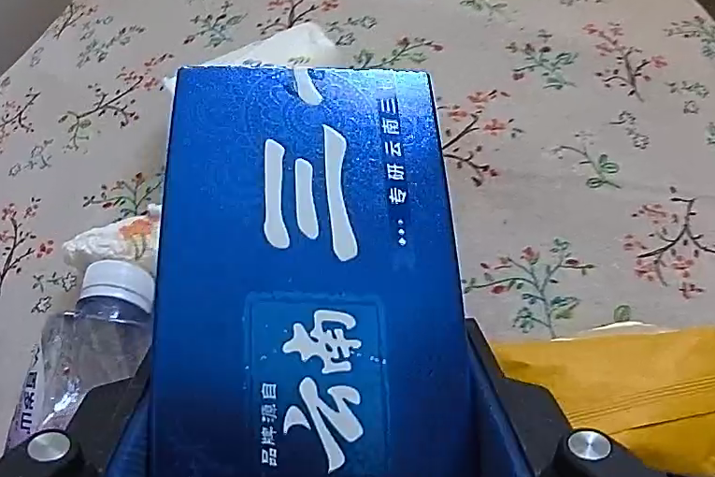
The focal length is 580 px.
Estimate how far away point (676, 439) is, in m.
0.163
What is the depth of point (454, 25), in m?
0.318
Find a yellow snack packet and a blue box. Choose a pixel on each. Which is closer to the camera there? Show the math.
Yellow snack packet: at (670, 395), depth: about 17.3 cm
Blue box: at (312, 433), depth: about 9.0 cm
Compare the depths: 9.0 < 17.3
Closer: blue box
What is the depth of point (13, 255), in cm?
28.6
